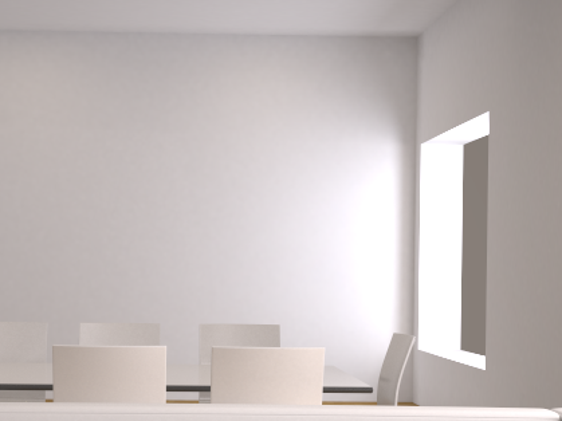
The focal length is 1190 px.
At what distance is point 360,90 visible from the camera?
11561mm

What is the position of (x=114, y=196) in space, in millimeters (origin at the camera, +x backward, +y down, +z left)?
(-11271, -134, 1586)

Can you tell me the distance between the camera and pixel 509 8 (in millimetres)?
8615

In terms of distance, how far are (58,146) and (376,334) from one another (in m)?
3.53

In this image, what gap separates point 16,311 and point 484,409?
8331 mm

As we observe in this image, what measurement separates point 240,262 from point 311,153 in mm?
1242

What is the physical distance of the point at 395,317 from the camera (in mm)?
11489

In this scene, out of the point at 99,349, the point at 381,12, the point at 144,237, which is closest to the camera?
the point at 99,349

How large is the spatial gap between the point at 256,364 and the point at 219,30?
268 inches

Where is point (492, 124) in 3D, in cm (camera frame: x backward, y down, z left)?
(-894, -63, -155)

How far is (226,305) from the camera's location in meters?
11.3

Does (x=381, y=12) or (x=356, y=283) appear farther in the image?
(x=356, y=283)

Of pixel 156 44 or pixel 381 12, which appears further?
pixel 156 44

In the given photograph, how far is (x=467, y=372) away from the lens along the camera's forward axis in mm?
9466

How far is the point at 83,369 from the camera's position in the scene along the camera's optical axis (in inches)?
191

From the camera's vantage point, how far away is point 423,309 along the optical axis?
37.0 feet

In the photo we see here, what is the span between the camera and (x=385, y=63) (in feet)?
38.1

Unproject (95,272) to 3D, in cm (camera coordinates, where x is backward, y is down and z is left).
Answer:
(-1122, 59, 176)

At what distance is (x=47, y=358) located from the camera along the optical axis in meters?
11.1

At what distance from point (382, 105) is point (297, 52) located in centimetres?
96

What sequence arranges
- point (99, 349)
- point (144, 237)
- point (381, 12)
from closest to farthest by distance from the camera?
point (99, 349) < point (381, 12) < point (144, 237)

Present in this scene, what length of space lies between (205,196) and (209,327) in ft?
14.8

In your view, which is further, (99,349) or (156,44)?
(156,44)
